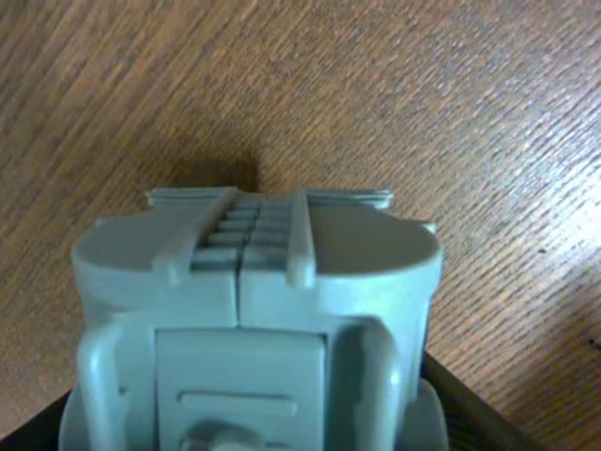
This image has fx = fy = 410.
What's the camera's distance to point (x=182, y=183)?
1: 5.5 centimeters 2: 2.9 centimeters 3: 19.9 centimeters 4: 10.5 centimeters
4
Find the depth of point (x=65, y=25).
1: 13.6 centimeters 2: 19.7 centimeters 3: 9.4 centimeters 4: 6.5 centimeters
3
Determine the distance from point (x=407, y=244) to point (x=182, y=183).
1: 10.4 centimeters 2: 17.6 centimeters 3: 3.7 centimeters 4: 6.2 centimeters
4
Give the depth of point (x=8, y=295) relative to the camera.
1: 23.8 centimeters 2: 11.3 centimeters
2
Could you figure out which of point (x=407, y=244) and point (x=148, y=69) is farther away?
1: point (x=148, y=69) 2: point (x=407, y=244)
1
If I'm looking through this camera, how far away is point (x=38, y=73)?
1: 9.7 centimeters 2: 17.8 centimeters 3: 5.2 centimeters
1
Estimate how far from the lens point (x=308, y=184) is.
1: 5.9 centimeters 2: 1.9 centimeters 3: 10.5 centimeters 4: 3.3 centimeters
3
